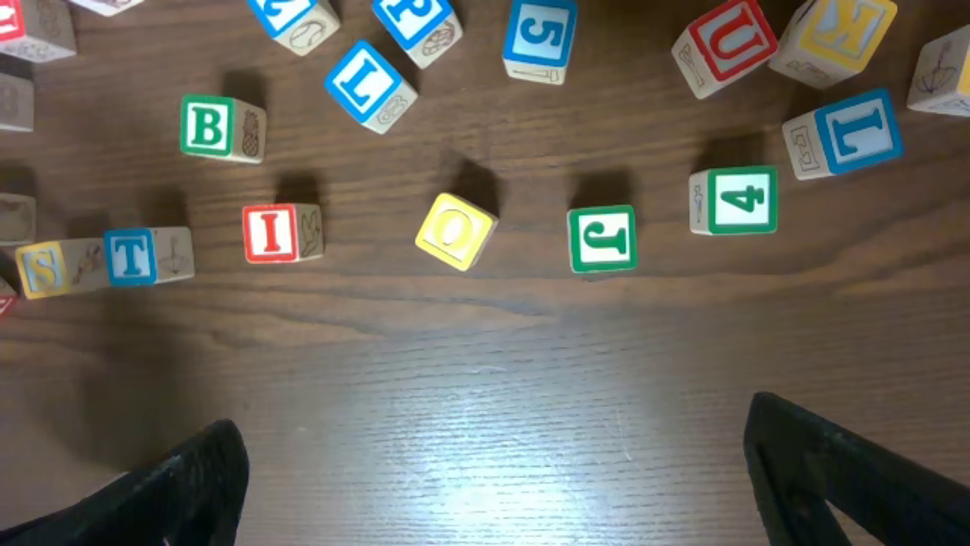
If the green-faced cube seen at (732, 191) were shoved straight toward the yellow-faced cube seen at (459, 225), which way would it slide in the camera's view, left or right?
Answer: Left
Does nudging the green-faced cube seen at (732, 191) on its right side, as the camera sees it, move it farther or closer, relative to the yellow-faced cube seen at (459, 225)?
Answer: Closer
